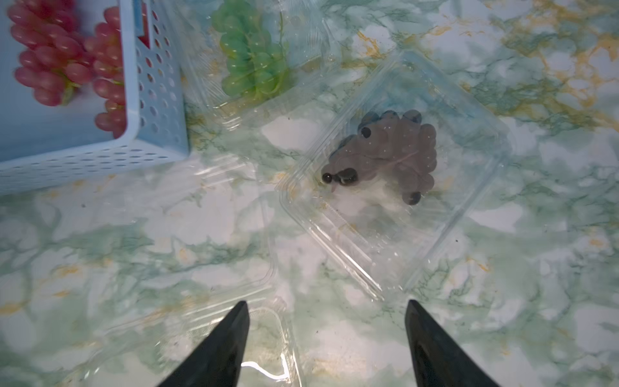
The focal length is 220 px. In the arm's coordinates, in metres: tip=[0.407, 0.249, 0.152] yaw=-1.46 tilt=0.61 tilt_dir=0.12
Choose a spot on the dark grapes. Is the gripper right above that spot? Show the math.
Dark grapes: pixel (385, 157)
Going straight down, the gripper lands at: (322, 259)
Gap right in the picture ≈ 0.056 m
Gap up in the picture ≈ 0.092 m
Picture right, in the arm's axes = (cos(yaw), sin(yaw)) = (cos(-1.46), sin(-1.46)) = (0.111, -0.994)
Picture up, in the arm's axes = (-sin(yaw), cos(yaw)) = (0.994, 0.111)
Move = gap right * picture right + gap up * picture up = 0.056 * (0.111, -0.994) + 0.092 * (0.994, 0.111) = (0.098, -0.045) m
New position = tip + move = (0.407, 0.249) + (0.098, -0.045) = (0.505, 0.204) m
Distance to move = sqrt(0.098^2 + (-0.045)^2) = 0.108 m
Lined up (within 0.02 m)? 0.108 >= 0.02, so no
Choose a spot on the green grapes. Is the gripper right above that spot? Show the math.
Green grapes: pixel (251, 60)
Going straight down, the gripper lands at: (322, 259)
Gap right in the picture ≈ -0.075 m
Gap up in the picture ≈ 0.192 m
Picture right, in the arm's axes = (cos(yaw), sin(yaw)) = (cos(-1.46), sin(-1.46)) = (0.111, -0.994)
Picture up, in the arm's axes = (-sin(yaw), cos(yaw)) = (0.994, 0.111)
Move = gap right * picture right + gap up * picture up = -0.075 * (0.111, -0.994) + 0.192 * (0.994, 0.111) = (0.183, 0.096) m
New position = tip + move = (0.407, 0.249) + (0.183, 0.096) = (0.590, 0.345) m
Distance to move = sqrt(0.183^2 + 0.096^2) = 0.207 m
Lined up (within 0.02 m)? 0.207 >= 0.02, so no
